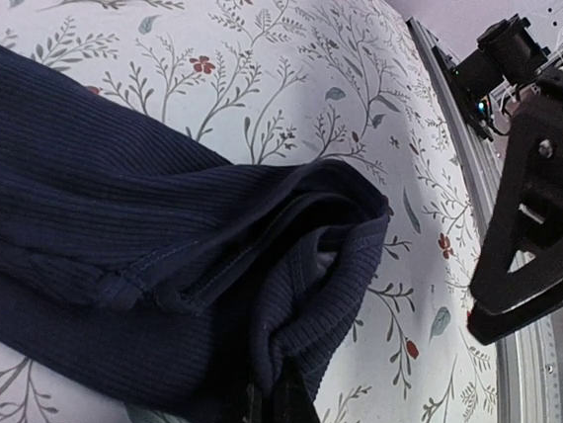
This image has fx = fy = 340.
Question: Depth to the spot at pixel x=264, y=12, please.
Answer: 21.9 centimetres

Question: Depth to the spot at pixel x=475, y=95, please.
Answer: 41.8 centimetres

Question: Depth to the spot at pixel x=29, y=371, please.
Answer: 6.6 centimetres

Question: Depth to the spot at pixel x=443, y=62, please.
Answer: 44.6 centimetres

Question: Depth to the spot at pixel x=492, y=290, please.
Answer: 9.7 centimetres

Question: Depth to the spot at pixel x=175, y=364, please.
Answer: 7.9 centimetres

